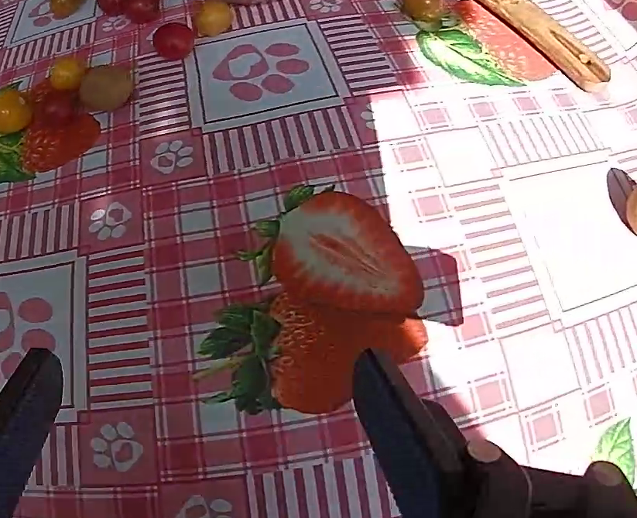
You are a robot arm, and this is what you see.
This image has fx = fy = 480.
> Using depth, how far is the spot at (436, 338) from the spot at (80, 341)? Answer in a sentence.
The direct distance between the spot at (436, 338) and the spot at (80, 341) works out to 133 mm.
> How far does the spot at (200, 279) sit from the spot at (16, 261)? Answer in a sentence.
The distance of the spot at (16, 261) from the spot at (200, 279) is about 87 mm.
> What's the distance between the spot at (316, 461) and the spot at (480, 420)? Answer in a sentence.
The straight-line distance between the spot at (316, 461) and the spot at (480, 420) is 58 mm.
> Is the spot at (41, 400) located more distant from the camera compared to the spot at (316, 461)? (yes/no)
no
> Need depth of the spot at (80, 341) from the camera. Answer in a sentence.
The spot at (80, 341) lies at roughly 163 mm from the camera.
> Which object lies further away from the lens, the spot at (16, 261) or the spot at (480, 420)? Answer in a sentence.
Of the spot at (16, 261) and the spot at (480, 420), the one sitting further away is the spot at (16, 261).
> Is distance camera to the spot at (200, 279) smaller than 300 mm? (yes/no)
yes
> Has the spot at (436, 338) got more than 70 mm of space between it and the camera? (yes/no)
yes
